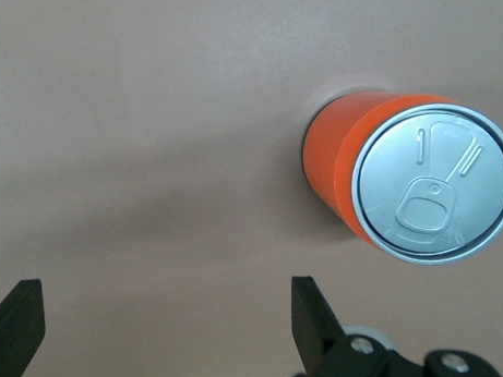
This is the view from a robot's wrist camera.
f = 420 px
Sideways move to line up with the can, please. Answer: Right 9.3 inches.
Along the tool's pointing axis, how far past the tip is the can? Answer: 10.1 inches.
